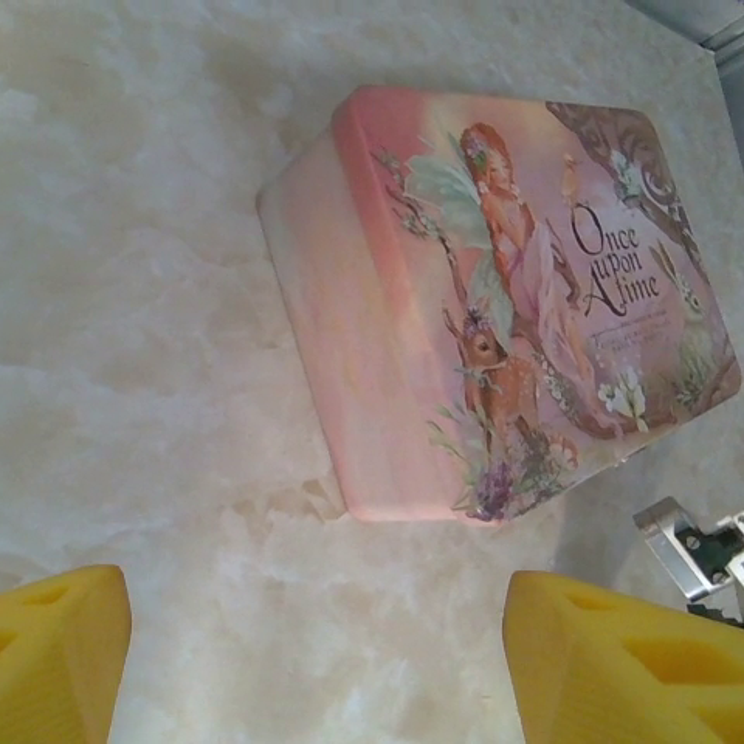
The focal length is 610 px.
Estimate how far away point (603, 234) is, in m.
0.311
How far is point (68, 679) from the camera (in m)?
0.073
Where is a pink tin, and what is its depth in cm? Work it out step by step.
Position in the image: (502, 310)
Opposite edges: (439, 94), (559, 491)
Size in pixels = √((559 - 439)² + (491 - 94)²) = 415 px
True size ≈ 17.5 cm
Depth = focal length × true size / size in pixels = 610 × 17.5 / 415 = 25.7 cm
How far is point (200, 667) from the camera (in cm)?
24.1
